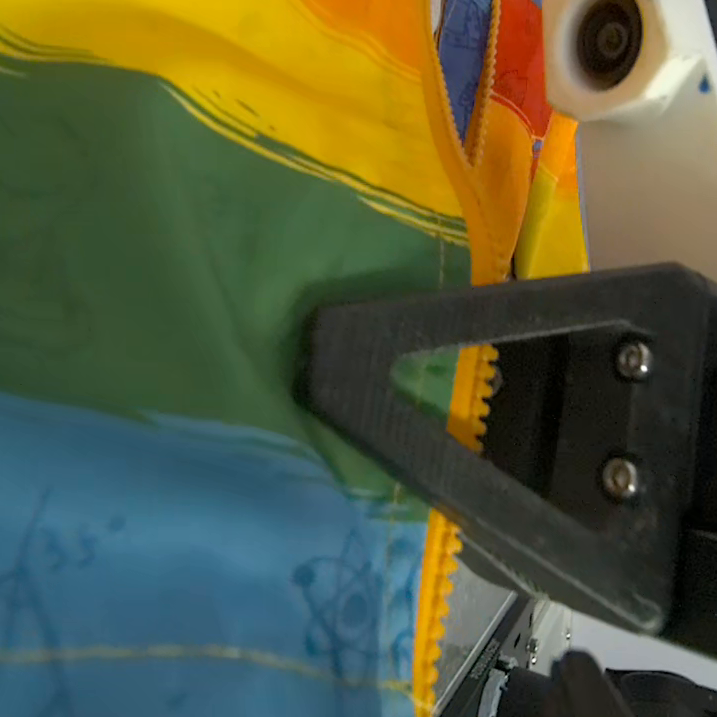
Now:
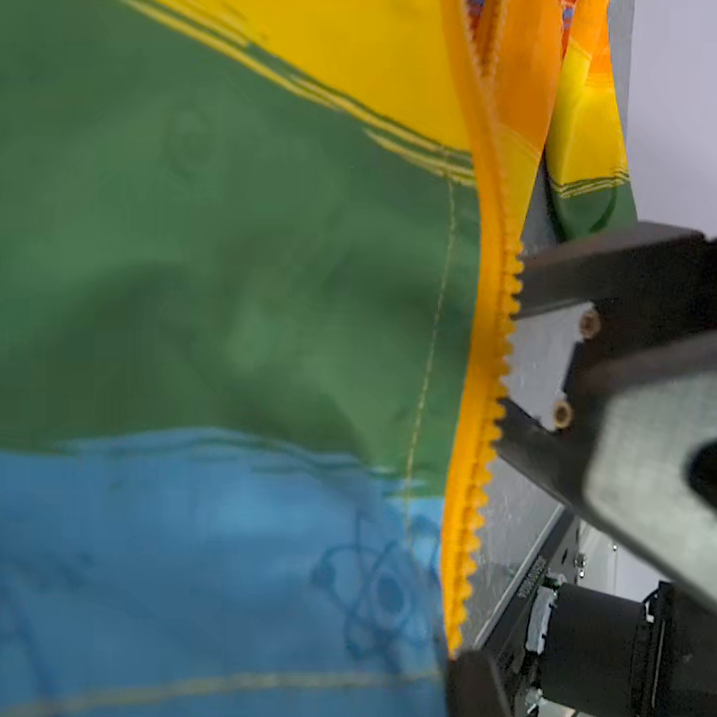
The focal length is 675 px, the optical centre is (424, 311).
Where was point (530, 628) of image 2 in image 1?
[480, 710]
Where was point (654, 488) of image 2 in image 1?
moved
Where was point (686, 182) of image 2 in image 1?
hidden
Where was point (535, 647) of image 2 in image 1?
out of view
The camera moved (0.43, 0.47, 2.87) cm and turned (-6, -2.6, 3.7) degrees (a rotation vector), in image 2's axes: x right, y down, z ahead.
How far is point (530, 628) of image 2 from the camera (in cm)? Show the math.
Match in image 1: (480, 710)
Lens distortion: small, but non-square pixels can throw off triangulation
Depth ≈ 38.1 cm
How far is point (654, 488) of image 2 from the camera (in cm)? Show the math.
Match in image 1: it moved, so can't triangulate
Depth ≈ 8.2 cm
